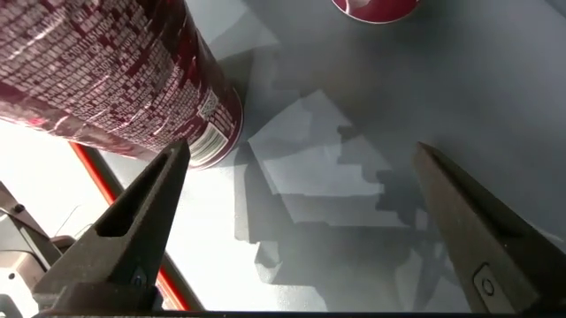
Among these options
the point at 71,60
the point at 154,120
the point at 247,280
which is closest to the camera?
the point at 71,60

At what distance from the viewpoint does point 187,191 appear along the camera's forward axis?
0.194m

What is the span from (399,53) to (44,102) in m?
0.188

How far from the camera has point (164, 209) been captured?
0.319ft

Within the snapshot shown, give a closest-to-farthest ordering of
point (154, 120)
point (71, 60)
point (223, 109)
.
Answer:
point (71, 60), point (154, 120), point (223, 109)

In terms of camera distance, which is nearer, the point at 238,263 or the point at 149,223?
the point at 149,223

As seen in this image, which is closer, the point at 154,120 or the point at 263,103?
the point at 154,120

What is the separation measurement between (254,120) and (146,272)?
13.0 centimetres

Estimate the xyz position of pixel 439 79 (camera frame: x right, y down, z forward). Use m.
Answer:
(0.101, -0.050, 0.182)

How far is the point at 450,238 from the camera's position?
0.313 feet

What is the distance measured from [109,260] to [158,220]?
0.024m

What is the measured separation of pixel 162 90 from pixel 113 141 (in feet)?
0.096

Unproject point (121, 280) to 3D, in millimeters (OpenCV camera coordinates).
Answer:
(-39, 30, 69)

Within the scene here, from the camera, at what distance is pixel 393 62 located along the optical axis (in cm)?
18.8

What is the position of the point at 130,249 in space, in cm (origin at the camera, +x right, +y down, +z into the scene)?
(-3.9, 2.3, 7.3)

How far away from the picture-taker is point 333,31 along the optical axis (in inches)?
7.83

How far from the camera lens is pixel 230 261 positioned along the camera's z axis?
183mm

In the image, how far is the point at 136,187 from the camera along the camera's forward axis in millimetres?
92

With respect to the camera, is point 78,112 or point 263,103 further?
point 263,103

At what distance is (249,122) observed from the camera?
197 mm

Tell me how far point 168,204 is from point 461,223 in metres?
0.096

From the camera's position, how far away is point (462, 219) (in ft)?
0.290

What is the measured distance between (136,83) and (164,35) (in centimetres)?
1.7
